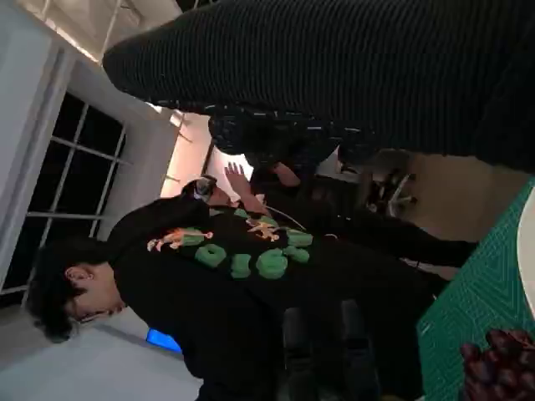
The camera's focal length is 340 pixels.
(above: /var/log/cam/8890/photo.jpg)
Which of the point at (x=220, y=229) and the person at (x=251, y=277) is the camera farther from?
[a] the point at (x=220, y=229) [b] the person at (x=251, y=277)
a
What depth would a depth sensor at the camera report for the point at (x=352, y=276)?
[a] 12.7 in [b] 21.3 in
b
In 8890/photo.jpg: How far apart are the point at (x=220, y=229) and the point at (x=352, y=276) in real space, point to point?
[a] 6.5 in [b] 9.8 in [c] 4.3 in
b
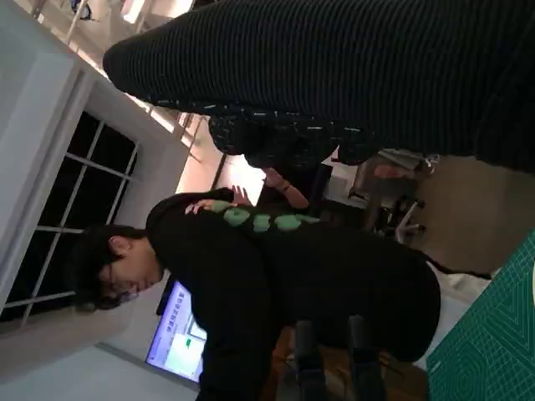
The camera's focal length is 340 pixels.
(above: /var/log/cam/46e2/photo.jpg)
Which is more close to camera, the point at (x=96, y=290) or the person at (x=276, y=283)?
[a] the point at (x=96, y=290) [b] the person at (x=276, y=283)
b
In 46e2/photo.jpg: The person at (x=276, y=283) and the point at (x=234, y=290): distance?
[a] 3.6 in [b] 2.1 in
a
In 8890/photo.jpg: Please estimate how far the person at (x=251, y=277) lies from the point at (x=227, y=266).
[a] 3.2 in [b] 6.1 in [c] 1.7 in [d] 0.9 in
c
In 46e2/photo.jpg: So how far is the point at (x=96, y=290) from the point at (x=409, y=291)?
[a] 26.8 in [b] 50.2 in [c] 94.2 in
a
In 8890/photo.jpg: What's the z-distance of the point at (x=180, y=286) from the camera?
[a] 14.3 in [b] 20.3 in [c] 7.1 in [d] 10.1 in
b
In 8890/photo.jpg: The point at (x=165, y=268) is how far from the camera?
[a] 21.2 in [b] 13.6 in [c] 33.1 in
a
